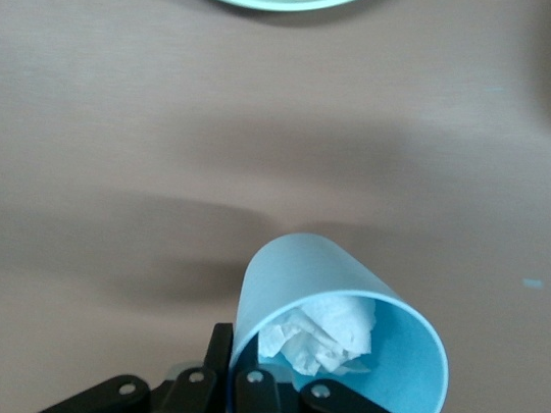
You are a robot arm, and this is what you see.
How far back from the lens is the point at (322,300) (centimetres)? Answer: The point at (322,300) sits about 17cm away.
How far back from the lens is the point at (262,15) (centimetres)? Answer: The point at (262,15) sits about 21cm away.
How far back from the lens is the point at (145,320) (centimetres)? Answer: The point at (145,320) sits about 25cm away.
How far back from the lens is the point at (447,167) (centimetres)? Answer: The point at (447,167) sits about 24cm away.
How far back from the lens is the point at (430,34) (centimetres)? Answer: The point at (430,34) sits about 22cm away.
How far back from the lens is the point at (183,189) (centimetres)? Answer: The point at (183,189) sits about 23cm away.
